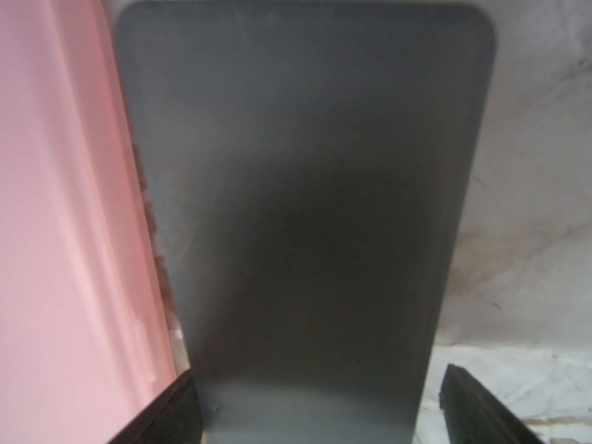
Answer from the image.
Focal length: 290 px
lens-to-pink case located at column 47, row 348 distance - 9.0 cm
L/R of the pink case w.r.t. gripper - left
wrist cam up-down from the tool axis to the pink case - up: 1.4 cm
